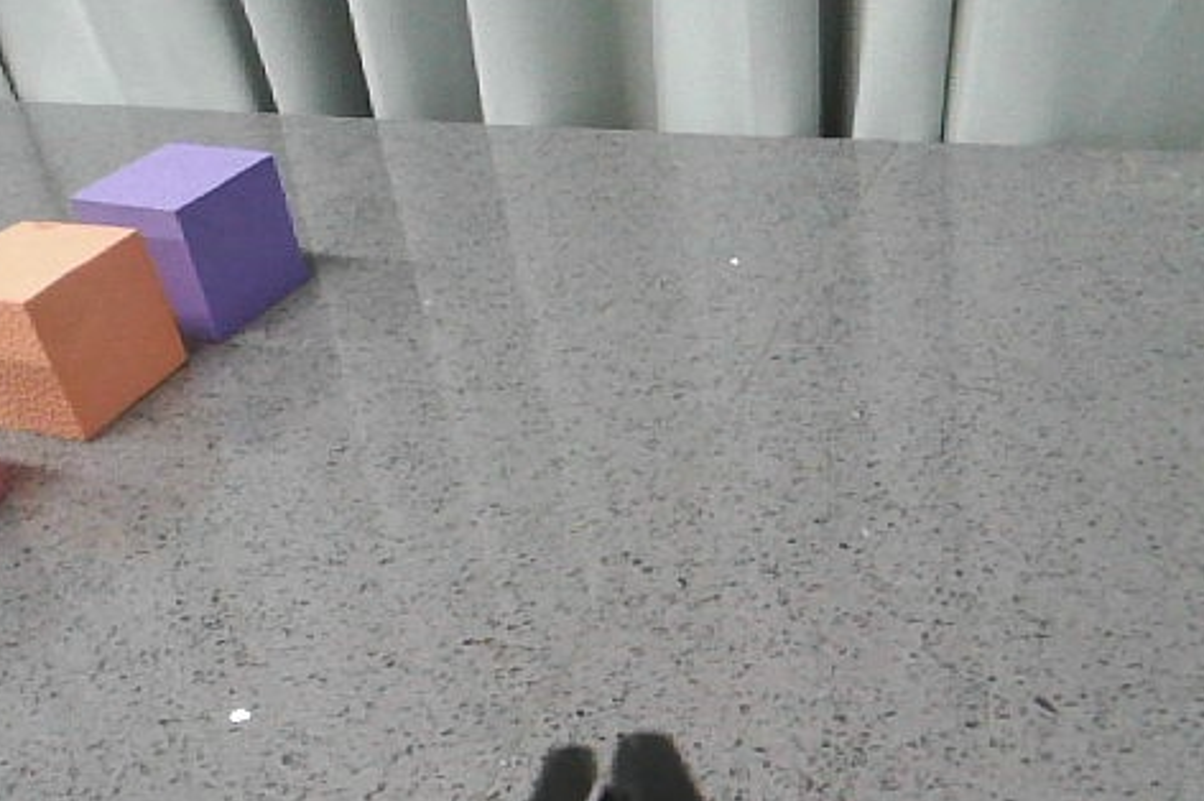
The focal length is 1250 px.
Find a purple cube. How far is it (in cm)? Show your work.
Pixel: (207, 205)
Opposite edges: (149, 153), (265, 308)
Span in pixels = sqrt((265 - 149)^2 + (308 - 153)^2) = 194 px
Physical span: about 8.2 cm
Depth = focal length * physical span / span in pixels = 1250 * 8.2 / 194 = 52.8 cm
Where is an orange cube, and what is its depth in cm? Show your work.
Pixel: (54, 330)
Opposite edges: (8, 231), (106, 427)
Span in pixels = sqrt((106 - 8)^2 + (427 - 231)^2) = 219 px
Physical span: about 8.7 cm
Depth = focal length * physical span / span in pixels = 1250 * 8.7 / 219 = 49.7 cm
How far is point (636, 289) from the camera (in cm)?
52.3
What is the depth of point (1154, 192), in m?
0.534
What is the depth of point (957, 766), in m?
0.302
